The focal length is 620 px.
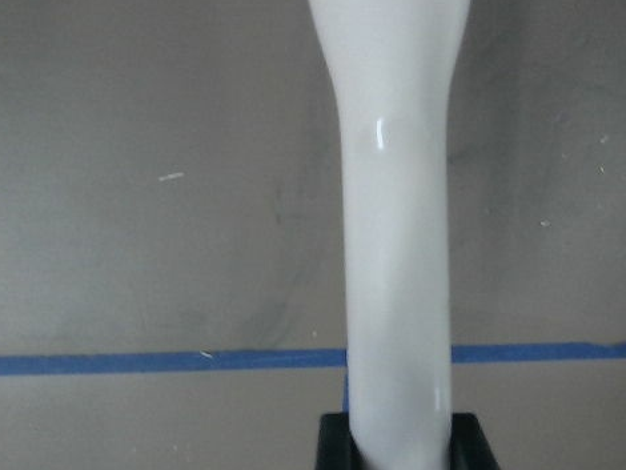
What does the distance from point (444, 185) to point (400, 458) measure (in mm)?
60

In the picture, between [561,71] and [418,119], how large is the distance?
0.148 metres

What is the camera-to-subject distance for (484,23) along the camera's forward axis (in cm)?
23.6

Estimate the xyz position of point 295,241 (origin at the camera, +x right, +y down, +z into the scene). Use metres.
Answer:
(-0.008, 0.003, 0.265)

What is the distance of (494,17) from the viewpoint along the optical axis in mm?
236

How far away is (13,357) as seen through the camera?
275 millimetres

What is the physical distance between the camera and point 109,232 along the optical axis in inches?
10.11

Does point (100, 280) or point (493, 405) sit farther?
point (493, 405)

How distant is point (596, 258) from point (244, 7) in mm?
190

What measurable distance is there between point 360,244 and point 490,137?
0.142m

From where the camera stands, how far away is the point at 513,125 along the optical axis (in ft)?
0.830

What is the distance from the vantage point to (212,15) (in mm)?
228

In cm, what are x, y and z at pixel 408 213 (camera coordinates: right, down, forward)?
(2.0, -0.4, 13.0)

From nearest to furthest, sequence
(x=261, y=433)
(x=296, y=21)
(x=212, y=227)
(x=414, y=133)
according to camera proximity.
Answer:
(x=414, y=133) < (x=296, y=21) < (x=212, y=227) < (x=261, y=433)

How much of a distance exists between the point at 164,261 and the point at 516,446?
0.665 ft

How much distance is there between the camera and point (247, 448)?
303mm

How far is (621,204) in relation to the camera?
0.270 m

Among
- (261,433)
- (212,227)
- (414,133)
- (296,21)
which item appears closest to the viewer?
(414,133)

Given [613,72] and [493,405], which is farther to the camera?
[493,405]

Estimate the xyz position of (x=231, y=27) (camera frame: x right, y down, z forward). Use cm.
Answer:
(-3.0, -7.7, 23.0)

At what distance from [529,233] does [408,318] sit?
0.161 m

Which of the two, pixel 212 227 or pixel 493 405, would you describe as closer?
pixel 212 227

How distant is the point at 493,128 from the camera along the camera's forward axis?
9.94 inches
